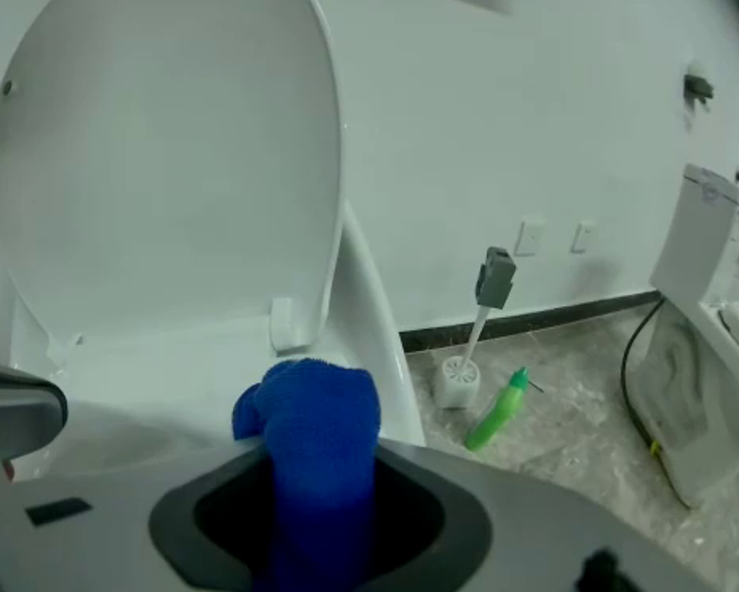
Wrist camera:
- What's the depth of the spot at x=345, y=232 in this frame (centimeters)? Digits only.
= 16.8
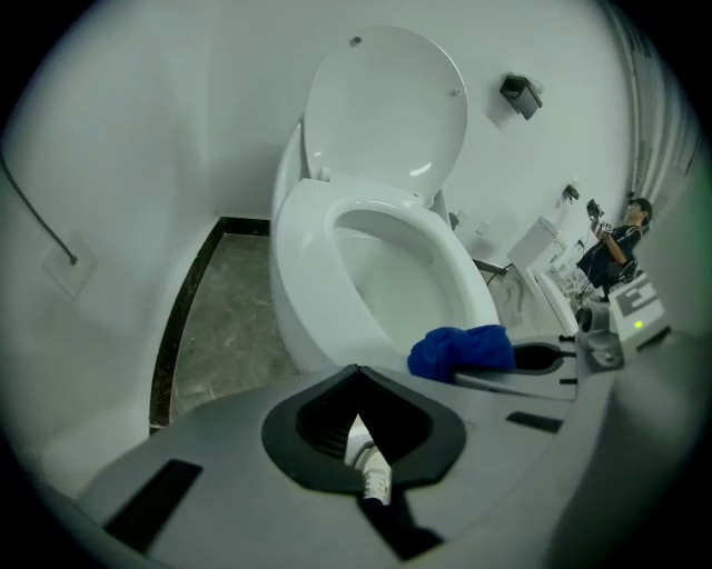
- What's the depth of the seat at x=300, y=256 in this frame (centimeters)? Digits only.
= 18.1
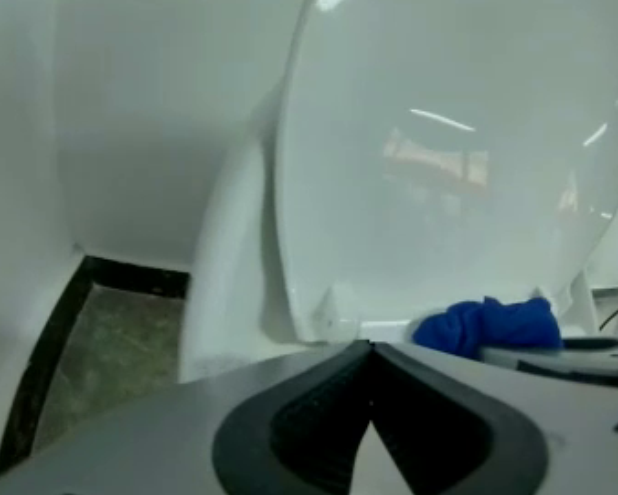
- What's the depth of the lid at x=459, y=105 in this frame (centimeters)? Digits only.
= 14.0
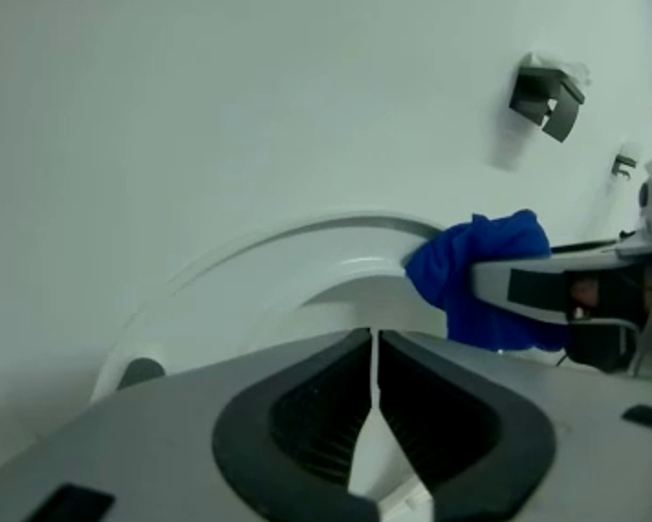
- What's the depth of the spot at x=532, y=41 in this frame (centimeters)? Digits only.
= 39.2
